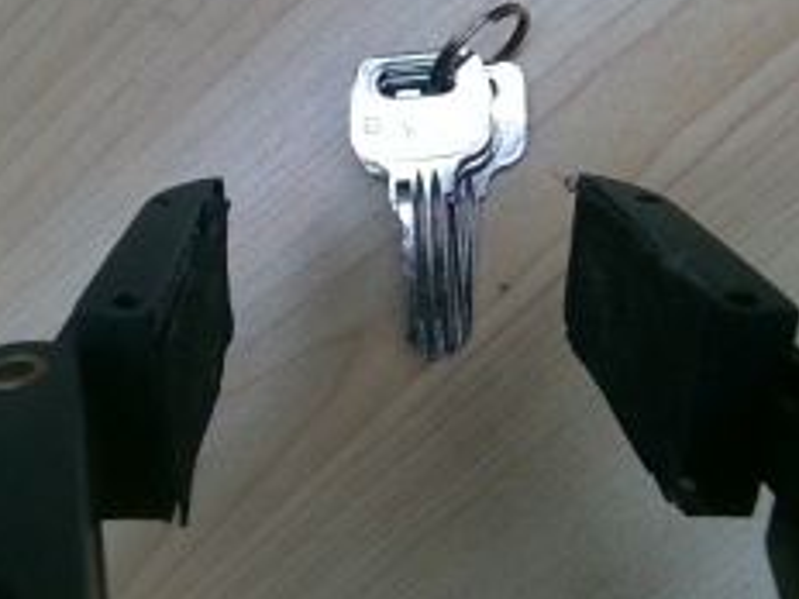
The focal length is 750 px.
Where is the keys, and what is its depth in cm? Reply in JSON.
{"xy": [435, 166], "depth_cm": 12.9}
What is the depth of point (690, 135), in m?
0.13
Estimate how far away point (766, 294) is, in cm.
7.1
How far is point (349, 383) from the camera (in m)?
0.14
